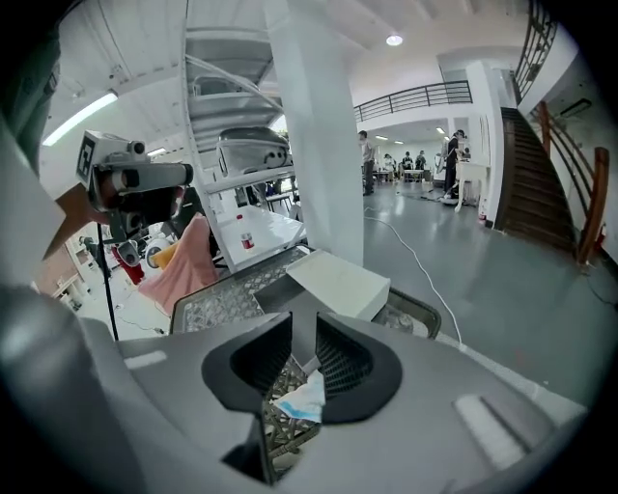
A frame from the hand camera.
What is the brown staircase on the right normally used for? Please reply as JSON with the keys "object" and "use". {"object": "staircase", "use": "walking up or down between floors"}
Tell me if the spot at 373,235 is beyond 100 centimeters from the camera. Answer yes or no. yes
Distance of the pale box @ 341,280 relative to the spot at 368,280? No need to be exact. The straight-line distance between the spot at 368,280 and the pale box @ 341,280 is 7 centimeters.
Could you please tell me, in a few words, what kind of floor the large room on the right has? A smooth, grey floor
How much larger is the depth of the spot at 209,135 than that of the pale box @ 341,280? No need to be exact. Depth-wise, the spot at 209,135 exceeds the pale box @ 341,280 by 43 centimeters.
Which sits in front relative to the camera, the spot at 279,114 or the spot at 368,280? Comparing the spot at 279,114 and the spot at 368,280, the smaller distance from the camera belongs to the spot at 368,280.
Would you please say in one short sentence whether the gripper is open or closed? The gripper is open, with a gap between its two black fingers.
